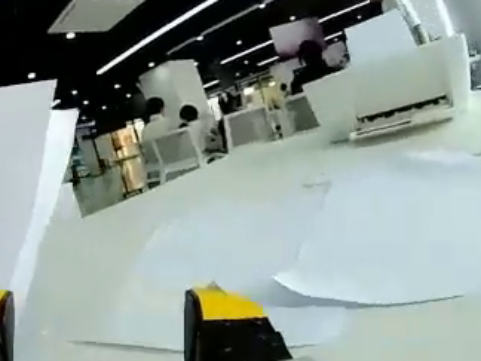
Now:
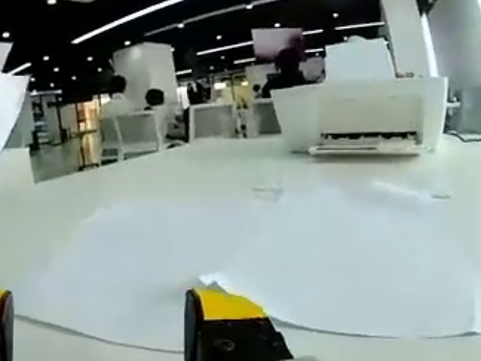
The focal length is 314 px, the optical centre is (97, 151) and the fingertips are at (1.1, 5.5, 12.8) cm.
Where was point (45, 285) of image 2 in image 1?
[120, 311]
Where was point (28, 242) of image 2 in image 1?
[95, 273]
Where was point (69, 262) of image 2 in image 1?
[140, 284]
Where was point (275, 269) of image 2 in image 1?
[339, 255]
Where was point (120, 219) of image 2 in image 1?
[182, 234]
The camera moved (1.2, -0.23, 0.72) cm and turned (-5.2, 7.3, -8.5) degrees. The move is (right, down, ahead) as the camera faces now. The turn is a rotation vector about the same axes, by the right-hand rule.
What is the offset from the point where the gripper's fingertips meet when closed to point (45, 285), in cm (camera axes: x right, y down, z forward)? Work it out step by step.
Same point in image 1: (120, 311)
Lens distortion: too large to triangulate
Depth by eye ≈ 22.0 cm
Right of the camera ≈ -3.9 cm
Down from the camera ≈ 10.2 cm
From the fingertips = (right, down, depth) - fingertips = (-3.9, 10.2, 22.0) - (1.1, 5.5, 12.8) = (-5.0, 4.7, 9.2) cm
If I closed now, would that point be between the fingertips? no
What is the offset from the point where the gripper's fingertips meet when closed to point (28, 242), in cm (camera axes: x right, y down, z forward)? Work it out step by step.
Same point in image 1: (95, 273)
Lens distortion: too large to triangulate
Depth by eye ≈ 31.8 cm
Right of the camera ≈ -7.3 cm
Down from the camera ≈ 9.7 cm
From the fingertips = (right, down, depth) - fingertips = (-7.3, 9.7, 31.8) - (1.1, 5.5, 12.8) = (-8.4, 4.2, 19.0) cm
If I closed now, would that point be between the fingertips? no
